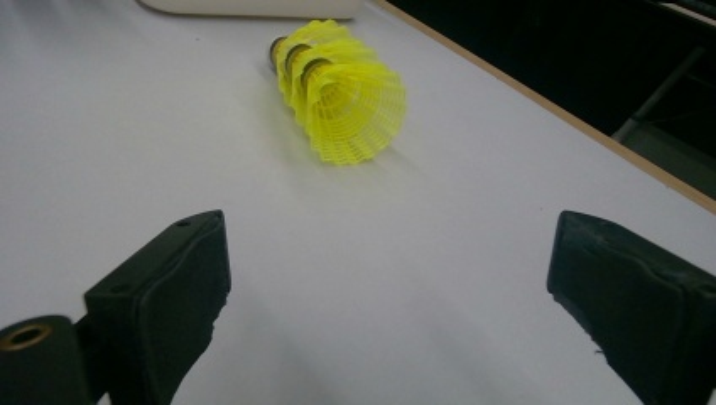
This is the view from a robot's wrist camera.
Give me the width of the yellow shuttlecock at (341, 88), please. (in mm)
63 mm
how long the yellow shuttlecock at (341, 88) is (mm)?
100 mm
In this picture, how far from the camera is the yellow shuttlecock at (341, 88) (mm)?
241 mm
